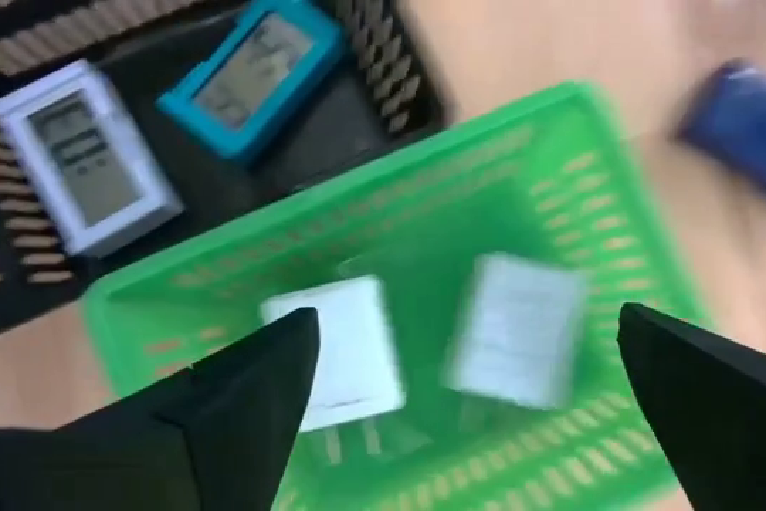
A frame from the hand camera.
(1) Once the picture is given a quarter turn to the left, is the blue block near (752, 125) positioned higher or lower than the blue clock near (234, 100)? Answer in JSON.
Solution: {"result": "higher"}
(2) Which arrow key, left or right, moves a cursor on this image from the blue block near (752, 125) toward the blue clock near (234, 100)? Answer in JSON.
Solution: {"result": "left"}
